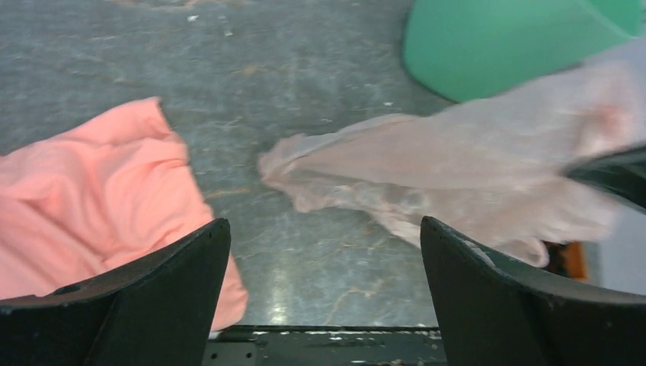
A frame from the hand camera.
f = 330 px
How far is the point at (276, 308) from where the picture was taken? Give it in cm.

I'd say 41.8 cm.

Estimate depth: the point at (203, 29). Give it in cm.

43.5 cm.

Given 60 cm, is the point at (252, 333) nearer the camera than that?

yes

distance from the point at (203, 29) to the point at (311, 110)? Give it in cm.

It's about 17.9 cm.

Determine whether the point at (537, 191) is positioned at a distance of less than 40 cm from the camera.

yes

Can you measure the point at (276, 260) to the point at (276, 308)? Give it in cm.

Approximately 6.0 cm.

